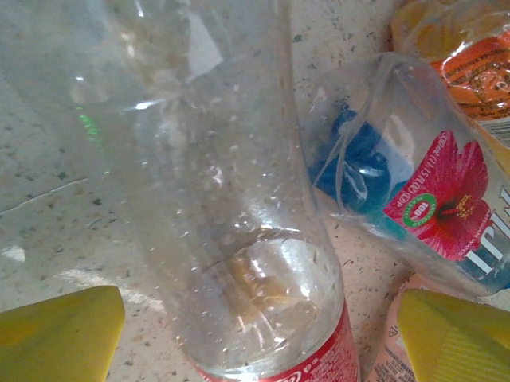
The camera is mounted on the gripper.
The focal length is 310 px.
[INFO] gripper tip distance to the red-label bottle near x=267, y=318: 5 mm
